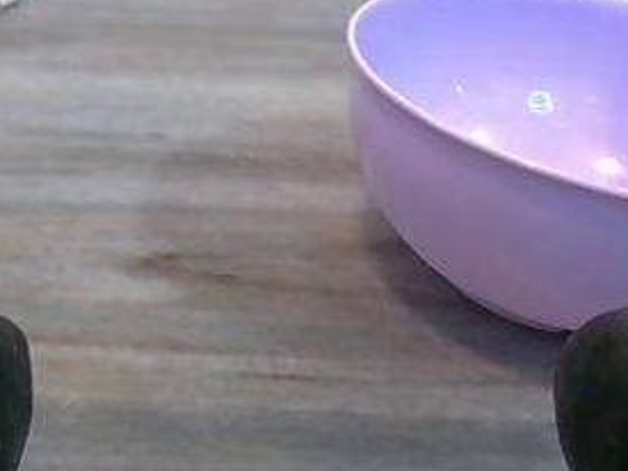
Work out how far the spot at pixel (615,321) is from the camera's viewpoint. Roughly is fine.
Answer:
9 cm.
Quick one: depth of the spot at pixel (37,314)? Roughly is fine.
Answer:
21 cm.
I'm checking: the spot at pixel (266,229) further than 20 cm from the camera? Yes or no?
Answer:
Yes.
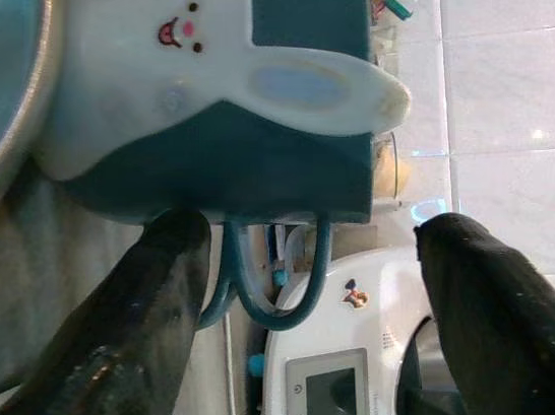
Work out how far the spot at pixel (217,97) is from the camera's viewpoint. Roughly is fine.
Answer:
10 cm.
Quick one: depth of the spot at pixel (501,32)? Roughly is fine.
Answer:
57 cm.
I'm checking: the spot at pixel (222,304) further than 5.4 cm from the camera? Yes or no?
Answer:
Yes.
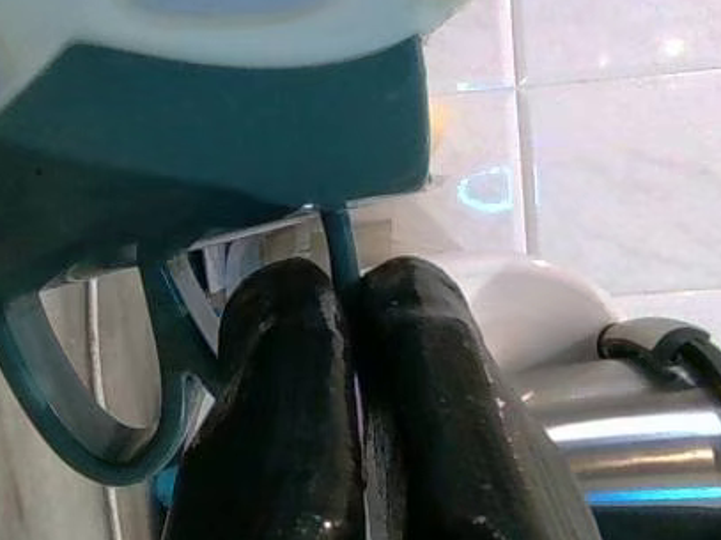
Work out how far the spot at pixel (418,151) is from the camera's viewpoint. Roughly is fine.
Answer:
9 cm.
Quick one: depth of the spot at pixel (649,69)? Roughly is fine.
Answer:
60 cm.
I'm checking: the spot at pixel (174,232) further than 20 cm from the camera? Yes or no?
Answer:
No.
